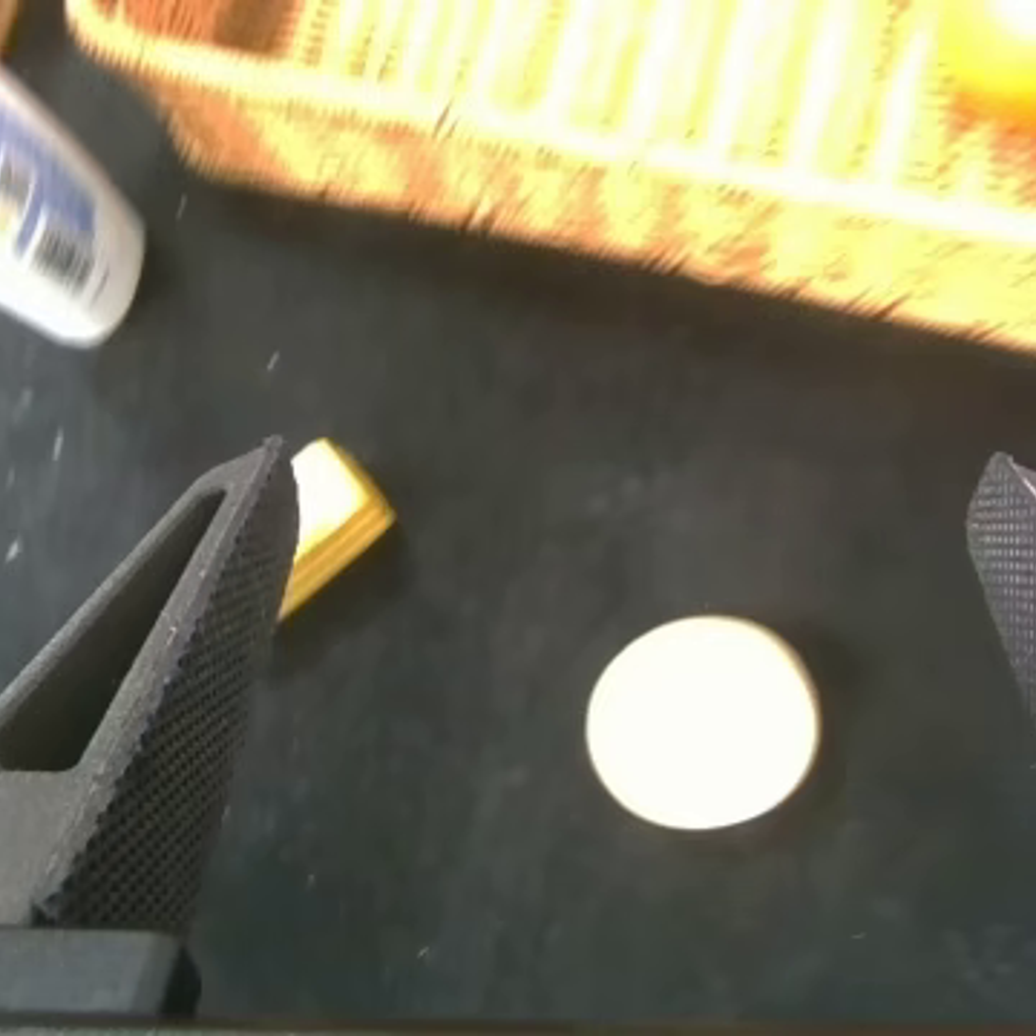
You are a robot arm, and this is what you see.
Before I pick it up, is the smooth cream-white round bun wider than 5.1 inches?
No

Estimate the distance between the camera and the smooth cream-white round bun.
Roughly 10.3 inches

